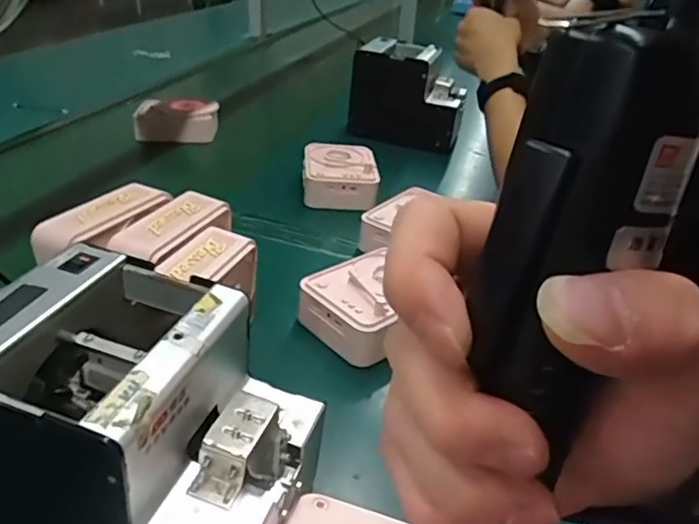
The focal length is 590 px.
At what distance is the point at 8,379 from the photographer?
311mm

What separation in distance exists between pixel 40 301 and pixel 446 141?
773mm

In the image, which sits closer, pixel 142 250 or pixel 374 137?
pixel 142 250

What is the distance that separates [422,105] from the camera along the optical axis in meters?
0.969

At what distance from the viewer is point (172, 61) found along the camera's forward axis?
1617 millimetres

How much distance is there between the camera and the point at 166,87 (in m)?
1.672

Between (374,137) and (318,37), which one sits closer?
(374,137)

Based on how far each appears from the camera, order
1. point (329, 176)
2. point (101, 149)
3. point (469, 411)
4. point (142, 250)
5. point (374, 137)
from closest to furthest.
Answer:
point (469, 411)
point (142, 250)
point (329, 176)
point (374, 137)
point (101, 149)

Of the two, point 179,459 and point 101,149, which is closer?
point 179,459

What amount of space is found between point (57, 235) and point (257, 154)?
0.675 metres

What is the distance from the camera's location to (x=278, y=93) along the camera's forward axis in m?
1.192

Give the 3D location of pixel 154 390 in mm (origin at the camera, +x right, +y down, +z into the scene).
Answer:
(-91, 60, 276)

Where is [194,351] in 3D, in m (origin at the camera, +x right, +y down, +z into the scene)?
(-0.080, 0.046, 0.303)

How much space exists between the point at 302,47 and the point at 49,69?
0.700 meters

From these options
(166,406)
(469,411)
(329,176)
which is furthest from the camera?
(329,176)

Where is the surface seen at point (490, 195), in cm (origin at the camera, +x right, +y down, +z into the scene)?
(23.5, -11.1, 98.6)

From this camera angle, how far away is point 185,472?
0.315m

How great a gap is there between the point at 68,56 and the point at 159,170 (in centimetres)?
85.4

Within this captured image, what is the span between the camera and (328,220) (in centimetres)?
76.2

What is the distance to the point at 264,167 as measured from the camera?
1093mm

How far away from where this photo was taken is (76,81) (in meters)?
1.645

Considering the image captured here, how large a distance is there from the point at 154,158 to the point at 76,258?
0.674m

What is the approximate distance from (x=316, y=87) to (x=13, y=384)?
90.6 cm
